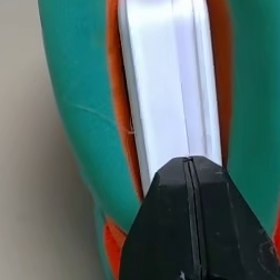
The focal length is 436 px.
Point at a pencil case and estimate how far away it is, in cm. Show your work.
Location: (169, 71)
Endpoints: (127, 90), (215, 80)
Span in the image = sqrt((215 - 127)^2 + (90 - 80)^2) = 89 px
Real span ≈ 2.9 cm
Depth = focal length * real span / span in the image = 436 * 2.9 / 89 = 14.2 cm
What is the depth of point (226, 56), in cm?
14.3
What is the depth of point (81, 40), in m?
0.139
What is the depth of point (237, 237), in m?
0.087
